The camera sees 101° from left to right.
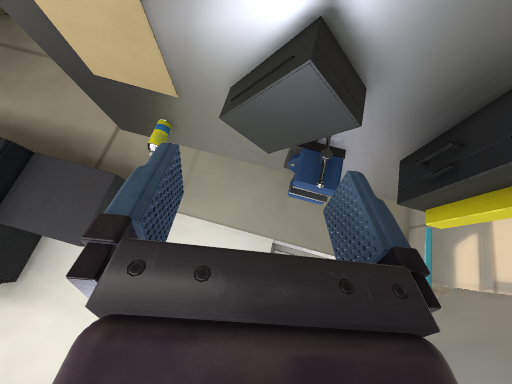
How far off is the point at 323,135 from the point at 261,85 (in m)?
0.20

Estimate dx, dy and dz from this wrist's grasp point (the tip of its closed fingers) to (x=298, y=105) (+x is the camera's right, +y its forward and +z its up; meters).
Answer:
(0.089, 0.329, 0.181)

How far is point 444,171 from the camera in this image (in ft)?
1.69

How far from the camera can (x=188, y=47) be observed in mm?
527

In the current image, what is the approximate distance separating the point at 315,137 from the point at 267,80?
190mm

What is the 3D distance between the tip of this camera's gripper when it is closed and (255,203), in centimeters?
120.1

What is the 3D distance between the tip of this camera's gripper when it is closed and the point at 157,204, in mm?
61

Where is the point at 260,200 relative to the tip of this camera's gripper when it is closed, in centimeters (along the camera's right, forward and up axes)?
(2.5, 120.6, -6.0)

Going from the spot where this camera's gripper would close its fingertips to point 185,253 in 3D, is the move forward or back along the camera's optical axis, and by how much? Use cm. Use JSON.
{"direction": "back", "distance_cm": 6.8}

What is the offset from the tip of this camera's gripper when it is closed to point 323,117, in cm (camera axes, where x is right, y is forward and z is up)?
(14.8, 34.3, 16.0)

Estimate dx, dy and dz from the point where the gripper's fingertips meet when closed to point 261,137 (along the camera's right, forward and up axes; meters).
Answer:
(0.013, 0.485, 0.152)

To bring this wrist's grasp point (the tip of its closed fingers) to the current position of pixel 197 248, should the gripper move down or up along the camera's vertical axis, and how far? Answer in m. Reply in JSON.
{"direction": "down", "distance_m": 0.023}

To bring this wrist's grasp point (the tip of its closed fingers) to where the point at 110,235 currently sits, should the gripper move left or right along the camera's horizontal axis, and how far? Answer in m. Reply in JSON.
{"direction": "left", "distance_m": 0.050}

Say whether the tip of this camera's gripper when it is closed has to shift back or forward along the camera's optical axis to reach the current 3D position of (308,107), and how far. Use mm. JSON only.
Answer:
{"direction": "forward", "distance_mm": 327}

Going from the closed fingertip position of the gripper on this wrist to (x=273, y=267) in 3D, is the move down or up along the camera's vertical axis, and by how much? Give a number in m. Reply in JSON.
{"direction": "down", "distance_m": 0.029}

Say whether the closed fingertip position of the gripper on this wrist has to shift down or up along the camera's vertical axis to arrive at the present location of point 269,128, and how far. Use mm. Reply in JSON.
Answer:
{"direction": "up", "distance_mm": 163}

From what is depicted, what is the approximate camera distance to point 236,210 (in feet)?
4.30

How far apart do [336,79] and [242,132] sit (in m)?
0.29

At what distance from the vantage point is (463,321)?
0.73 m

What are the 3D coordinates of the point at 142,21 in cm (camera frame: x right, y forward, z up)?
(-26.2, 49.0, 39.3)
